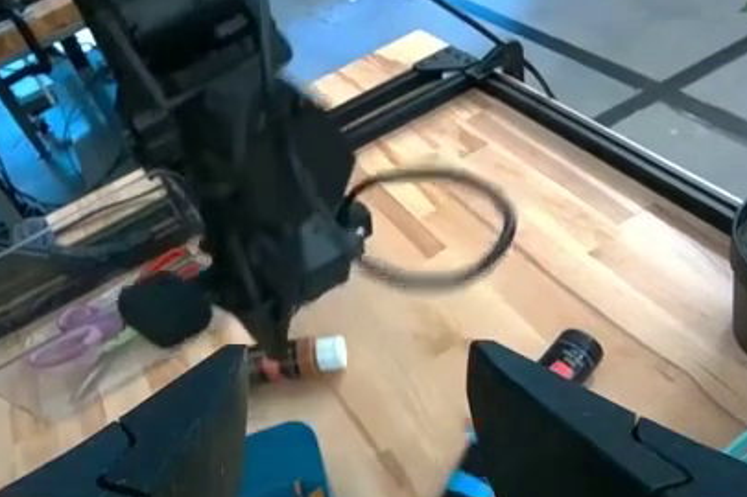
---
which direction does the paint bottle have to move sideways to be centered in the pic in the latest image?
Left

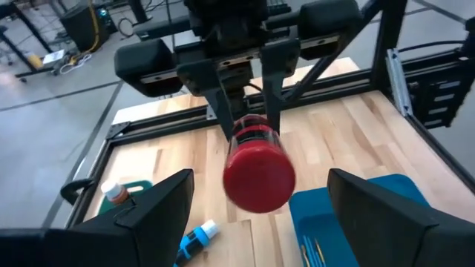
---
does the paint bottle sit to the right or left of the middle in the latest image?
Left

